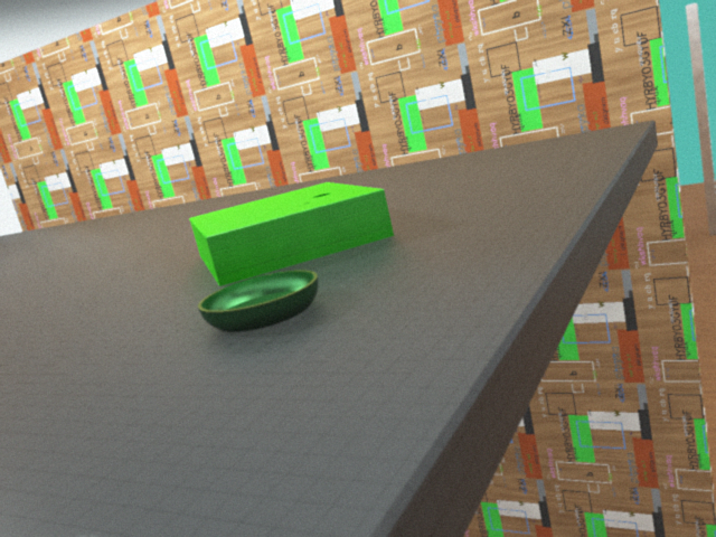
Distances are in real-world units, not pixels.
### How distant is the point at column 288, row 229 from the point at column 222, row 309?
about 9.3 cm

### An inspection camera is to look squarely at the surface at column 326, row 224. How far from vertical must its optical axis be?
about 90°

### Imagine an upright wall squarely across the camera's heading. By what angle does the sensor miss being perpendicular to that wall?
about 77°

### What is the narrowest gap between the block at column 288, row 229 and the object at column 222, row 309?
about 6.2 cm

